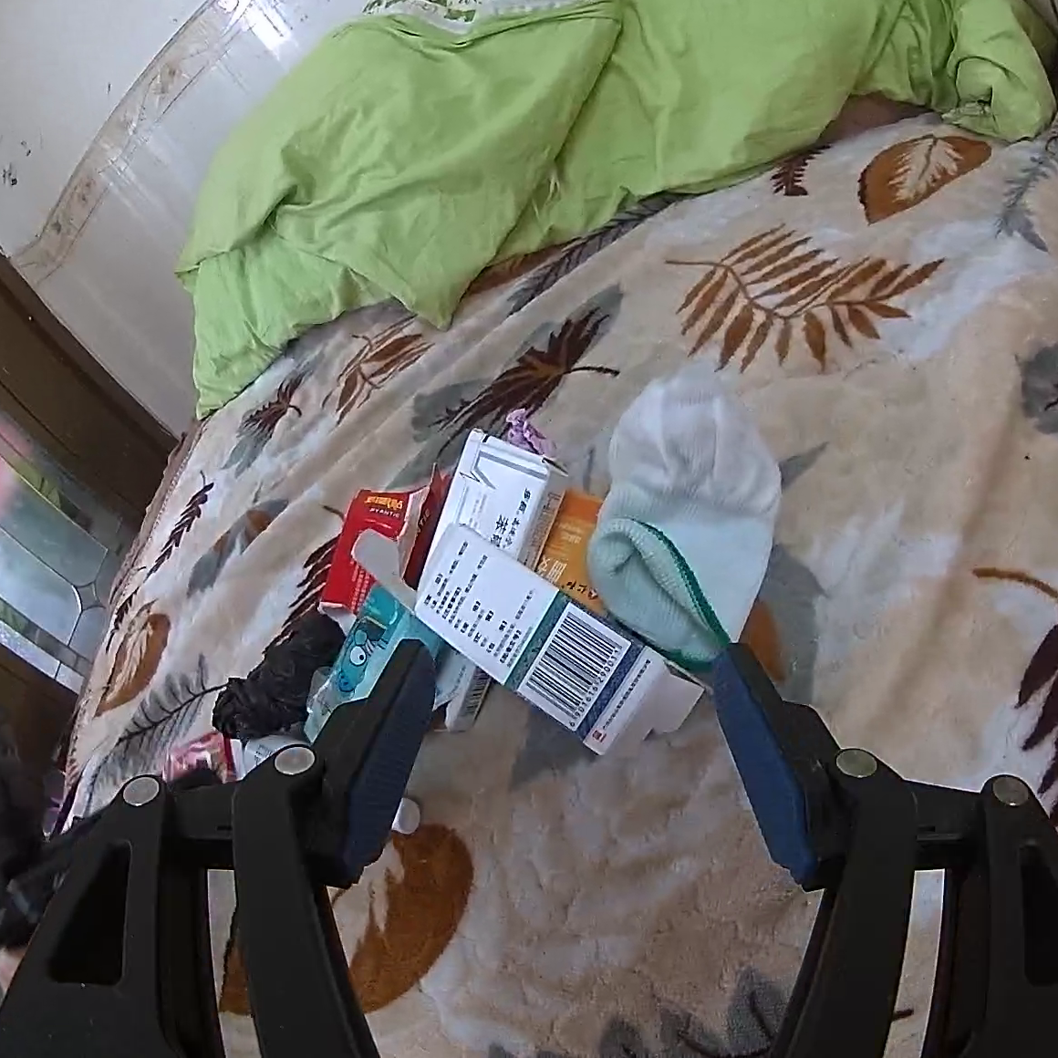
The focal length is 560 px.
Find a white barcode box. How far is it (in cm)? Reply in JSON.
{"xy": [610, 689], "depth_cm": 14.7}
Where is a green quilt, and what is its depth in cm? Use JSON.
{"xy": [580, 59], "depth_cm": 37.3}
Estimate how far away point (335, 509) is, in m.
0.346
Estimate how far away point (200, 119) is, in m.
0.594
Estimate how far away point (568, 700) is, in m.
0.150
